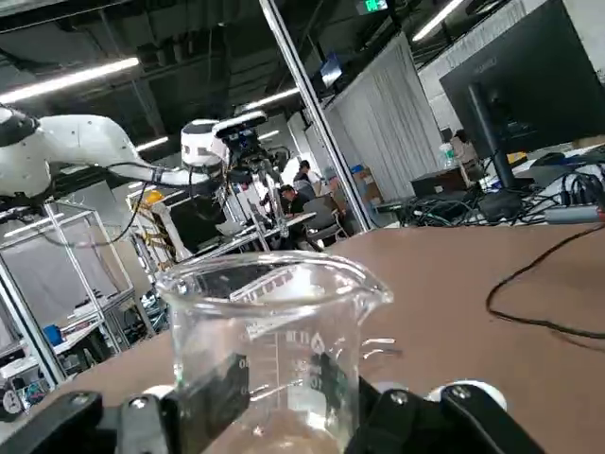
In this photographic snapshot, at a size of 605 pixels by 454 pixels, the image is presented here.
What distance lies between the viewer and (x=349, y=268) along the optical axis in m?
0.158

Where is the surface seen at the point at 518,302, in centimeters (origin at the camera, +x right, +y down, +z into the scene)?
(27.2, 9.3, 46.1)

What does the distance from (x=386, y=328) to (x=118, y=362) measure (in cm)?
88.2

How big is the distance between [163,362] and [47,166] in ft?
1.631

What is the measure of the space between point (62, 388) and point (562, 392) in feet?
4.035

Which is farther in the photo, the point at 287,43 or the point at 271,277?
the point at 287,43

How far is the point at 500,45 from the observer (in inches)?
36.70

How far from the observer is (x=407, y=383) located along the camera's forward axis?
39.8cm

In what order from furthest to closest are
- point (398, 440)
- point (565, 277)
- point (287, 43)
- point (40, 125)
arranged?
point (287, 43) → point (40, 125) → point (565, 277) → point (398, 440)

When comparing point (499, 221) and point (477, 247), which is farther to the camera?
point (499, 221)

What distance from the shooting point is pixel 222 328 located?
112mm

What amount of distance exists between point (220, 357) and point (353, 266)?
0.229ft

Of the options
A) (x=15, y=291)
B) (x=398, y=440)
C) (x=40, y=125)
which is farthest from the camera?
(x=15, y=291)

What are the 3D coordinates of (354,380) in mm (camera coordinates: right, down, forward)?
(17, 52, 124)

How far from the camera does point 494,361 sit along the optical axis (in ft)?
1.223

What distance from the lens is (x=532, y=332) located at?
1.286 ft

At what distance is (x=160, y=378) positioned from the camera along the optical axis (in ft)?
2.510

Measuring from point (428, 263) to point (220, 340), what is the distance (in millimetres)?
697

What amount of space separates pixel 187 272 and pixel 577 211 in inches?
27.83

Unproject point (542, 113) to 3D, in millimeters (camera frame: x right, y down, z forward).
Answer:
(606, -292, 923)

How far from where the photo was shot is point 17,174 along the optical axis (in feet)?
2.124

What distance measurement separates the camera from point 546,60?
2.743 feet

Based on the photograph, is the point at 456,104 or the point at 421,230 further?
the point at 456,104
